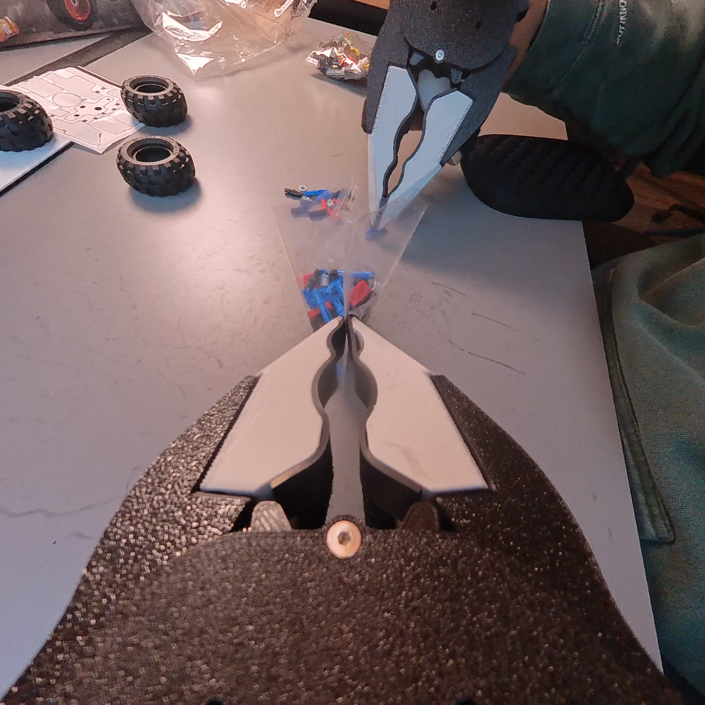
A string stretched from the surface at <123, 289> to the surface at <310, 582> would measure 9.2 in.
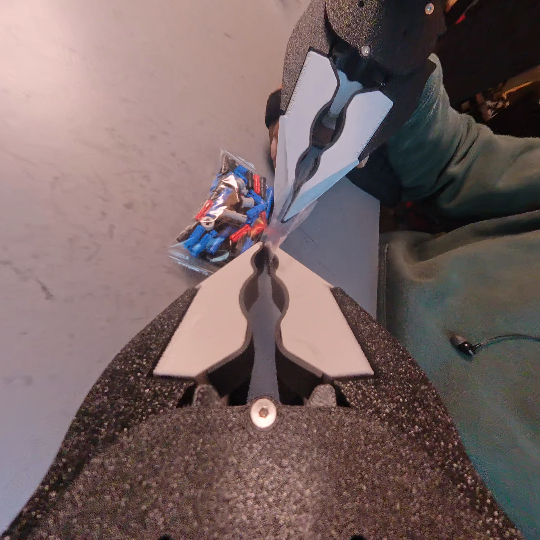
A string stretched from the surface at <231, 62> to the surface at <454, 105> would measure 42.0 in.
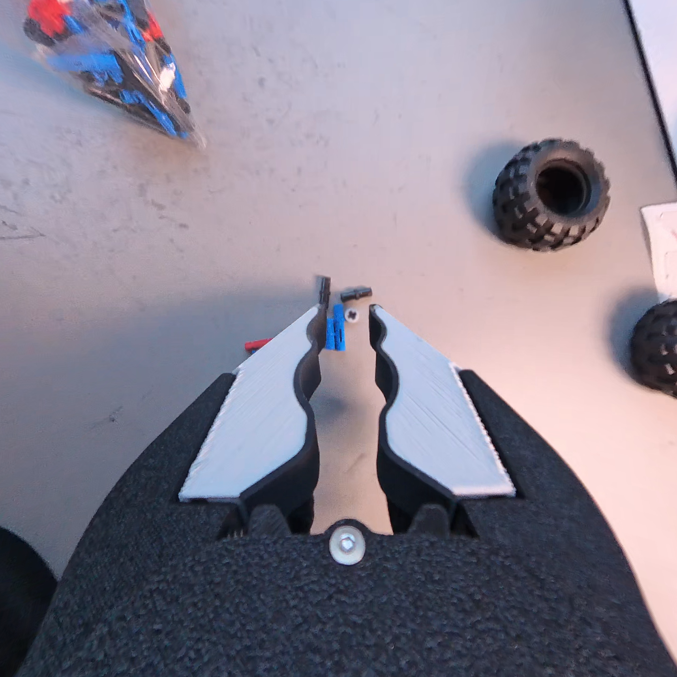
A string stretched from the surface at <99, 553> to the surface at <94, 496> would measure 4.9 in.
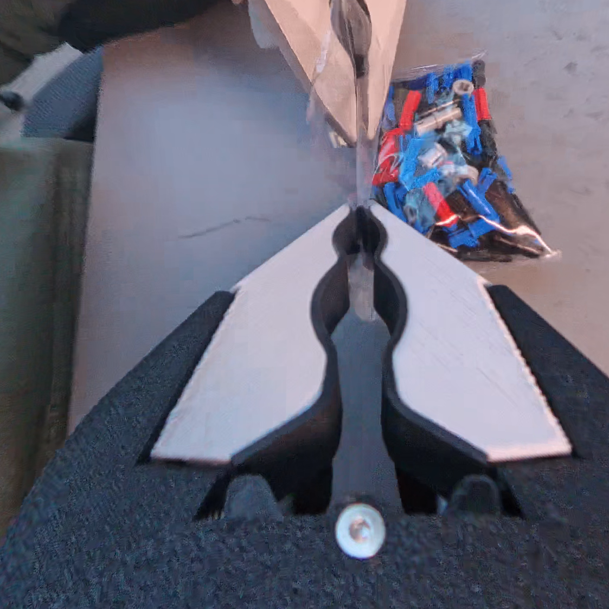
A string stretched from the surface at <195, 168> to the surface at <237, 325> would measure 6.5 in.
